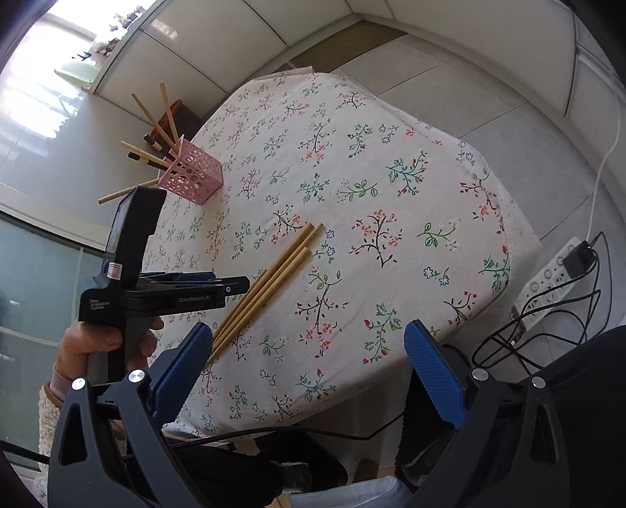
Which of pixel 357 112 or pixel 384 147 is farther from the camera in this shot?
pixel 357 112

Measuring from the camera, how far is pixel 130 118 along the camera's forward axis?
0.828 m

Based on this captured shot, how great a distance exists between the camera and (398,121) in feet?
0.788

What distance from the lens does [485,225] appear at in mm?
167

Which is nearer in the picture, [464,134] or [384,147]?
[384,147]

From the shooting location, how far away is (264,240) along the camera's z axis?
0.297 metres

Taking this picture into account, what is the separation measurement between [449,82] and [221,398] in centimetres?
91.1

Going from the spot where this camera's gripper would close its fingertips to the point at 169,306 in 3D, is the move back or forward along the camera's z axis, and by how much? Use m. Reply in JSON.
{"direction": "forward", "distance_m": 0.027}

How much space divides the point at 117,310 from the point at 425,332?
197 millimetres

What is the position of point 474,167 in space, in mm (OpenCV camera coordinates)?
(178, -97, 202)

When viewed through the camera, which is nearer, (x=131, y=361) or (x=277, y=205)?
(x=131, y=361)

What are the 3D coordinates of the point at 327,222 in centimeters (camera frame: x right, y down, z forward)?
(1.9, -3.8, 25.7)

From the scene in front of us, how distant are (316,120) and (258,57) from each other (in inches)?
40.12

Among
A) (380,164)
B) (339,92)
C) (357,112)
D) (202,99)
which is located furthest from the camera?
(202,99)

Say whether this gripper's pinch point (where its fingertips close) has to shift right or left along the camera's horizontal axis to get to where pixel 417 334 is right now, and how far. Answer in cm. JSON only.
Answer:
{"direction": "right", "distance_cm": 4.8}

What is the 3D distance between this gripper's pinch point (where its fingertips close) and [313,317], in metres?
0.109

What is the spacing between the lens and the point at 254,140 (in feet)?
1.250

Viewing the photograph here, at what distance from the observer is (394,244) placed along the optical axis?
21.2cm

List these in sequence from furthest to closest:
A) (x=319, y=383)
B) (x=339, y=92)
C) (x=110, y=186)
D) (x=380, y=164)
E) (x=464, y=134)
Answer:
(x=110, y=186) > (x=464, y=134) > (x=339, y=92) > (x=380, y=164) > (x=319, y=383)

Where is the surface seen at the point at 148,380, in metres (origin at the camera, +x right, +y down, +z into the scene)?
(-0.057, 0.043, 0.063)

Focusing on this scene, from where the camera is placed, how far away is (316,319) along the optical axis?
233 mm

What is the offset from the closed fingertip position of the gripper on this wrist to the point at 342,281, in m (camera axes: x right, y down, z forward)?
(0.031, -0.014, 0.101)

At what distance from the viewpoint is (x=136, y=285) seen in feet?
0.494

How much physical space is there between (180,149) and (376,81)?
0.665 meters

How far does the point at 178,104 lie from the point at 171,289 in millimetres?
1057

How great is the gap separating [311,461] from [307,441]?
6.0 cm

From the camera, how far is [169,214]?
494 millimetres
